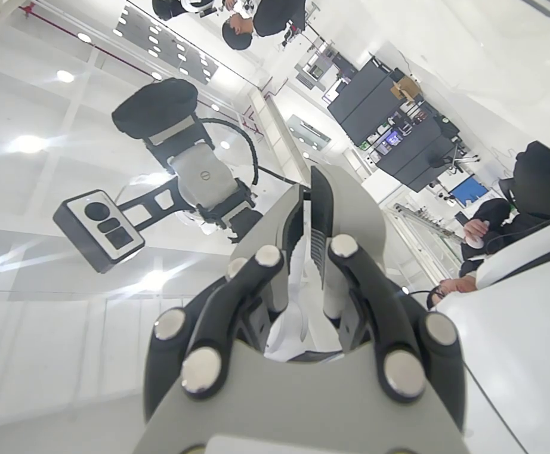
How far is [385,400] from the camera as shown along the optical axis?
59 millimetres

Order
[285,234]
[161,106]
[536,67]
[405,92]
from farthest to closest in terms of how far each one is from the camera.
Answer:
[405,92] → [161,106] → [536,67] → [285,234]

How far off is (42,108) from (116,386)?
4.36 meters

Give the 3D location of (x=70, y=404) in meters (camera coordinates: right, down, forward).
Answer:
(-2.338, 1.997, 3.826)

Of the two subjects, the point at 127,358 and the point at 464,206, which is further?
the point at 464,206

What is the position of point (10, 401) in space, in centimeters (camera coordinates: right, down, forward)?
(-279.0, 180.1, 356.5)

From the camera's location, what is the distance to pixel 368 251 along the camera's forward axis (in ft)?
0.31

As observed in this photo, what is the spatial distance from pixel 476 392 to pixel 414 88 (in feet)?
14.45

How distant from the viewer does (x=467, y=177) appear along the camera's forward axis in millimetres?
4404

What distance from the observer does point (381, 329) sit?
68mm

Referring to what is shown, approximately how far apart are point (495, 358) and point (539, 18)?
0.35m

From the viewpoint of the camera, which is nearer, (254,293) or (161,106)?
(254,293)

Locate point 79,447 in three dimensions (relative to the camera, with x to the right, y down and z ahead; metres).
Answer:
(-2.071, 2.319, 3.622)

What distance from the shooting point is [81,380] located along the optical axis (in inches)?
155.16

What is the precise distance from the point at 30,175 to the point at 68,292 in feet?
5.87

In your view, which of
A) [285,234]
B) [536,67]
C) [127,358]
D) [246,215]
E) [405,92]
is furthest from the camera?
[127,358]

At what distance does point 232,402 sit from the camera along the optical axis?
0.204 feet

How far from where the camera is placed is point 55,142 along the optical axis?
4483 mm

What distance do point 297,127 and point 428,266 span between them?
4.48 meters

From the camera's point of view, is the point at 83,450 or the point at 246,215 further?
the point at 83,450

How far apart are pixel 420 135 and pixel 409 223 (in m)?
2.85

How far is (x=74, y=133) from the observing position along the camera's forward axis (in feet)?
15.29

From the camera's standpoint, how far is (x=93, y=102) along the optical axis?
5.10m
